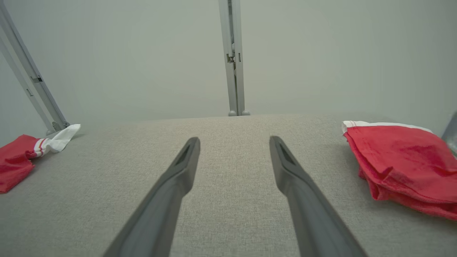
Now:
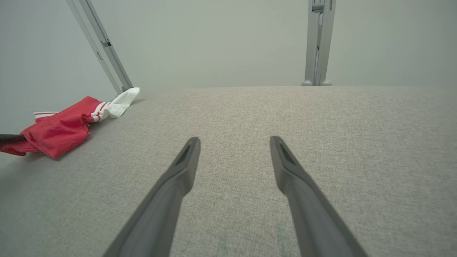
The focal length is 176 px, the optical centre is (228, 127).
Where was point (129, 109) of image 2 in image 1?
[70, 144]
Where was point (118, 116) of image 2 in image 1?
[60, 150]
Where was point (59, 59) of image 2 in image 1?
out of view
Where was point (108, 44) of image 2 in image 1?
[39, 80]
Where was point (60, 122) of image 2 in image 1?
[5, 160]
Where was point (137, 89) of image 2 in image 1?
[78, 125]
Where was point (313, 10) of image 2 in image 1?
[228, 60]
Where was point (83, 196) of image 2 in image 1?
[38, 214]
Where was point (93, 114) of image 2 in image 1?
[35, 150]
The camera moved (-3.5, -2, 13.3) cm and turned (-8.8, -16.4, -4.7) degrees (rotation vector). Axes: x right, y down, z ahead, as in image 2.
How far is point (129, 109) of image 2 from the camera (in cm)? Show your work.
Match in image 1: (70, 144)
Lens distortion: too large to triangulate
Depth ≈ 41.4 cm
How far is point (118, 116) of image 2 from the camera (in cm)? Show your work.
Match in image 1: (60, 150)
Lens distortion: too large to triangulate
Depth ≈ 38.6 cm
